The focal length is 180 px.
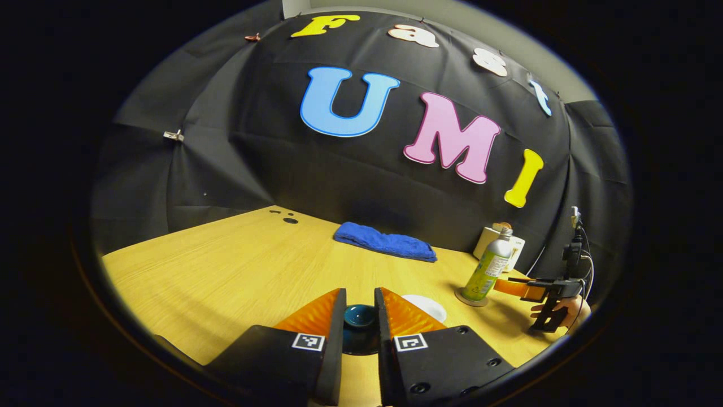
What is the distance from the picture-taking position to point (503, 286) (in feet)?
0.858

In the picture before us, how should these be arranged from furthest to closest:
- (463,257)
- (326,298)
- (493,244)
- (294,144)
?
1. (463,257)
2. (294,144)
3. (493,244)
4. (326,298)

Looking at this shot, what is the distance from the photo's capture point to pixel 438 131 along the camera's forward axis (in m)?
0.605

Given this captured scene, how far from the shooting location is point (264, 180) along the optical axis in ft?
2.202

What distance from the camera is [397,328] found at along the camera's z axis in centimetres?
7.5

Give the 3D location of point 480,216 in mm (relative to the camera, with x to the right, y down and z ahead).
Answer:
(520, 46, 711)

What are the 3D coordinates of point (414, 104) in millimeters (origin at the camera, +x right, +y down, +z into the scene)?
(189, -449, 577)

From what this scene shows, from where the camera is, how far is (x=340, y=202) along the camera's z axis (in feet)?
2.334

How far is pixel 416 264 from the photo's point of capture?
0.515 metres

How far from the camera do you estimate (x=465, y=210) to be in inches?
27.77

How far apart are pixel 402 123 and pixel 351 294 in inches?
24.99

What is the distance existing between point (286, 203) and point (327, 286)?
1.789 feet

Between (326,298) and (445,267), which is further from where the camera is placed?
(445,267)

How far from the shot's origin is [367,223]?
73.5 centimetres

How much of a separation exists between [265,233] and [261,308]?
0.301 m

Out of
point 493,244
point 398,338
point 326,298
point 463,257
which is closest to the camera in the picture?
point 398,338

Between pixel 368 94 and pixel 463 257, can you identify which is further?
pixel 463 257

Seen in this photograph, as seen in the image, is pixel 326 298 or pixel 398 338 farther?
pixel 326 298

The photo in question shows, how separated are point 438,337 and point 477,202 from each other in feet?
2.566

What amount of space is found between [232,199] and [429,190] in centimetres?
80.9

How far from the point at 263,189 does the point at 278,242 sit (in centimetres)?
40.3

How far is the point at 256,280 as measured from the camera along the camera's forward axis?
0.742ft

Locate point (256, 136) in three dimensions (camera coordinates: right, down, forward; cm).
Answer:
(-43.2, -31.9, 57.7)
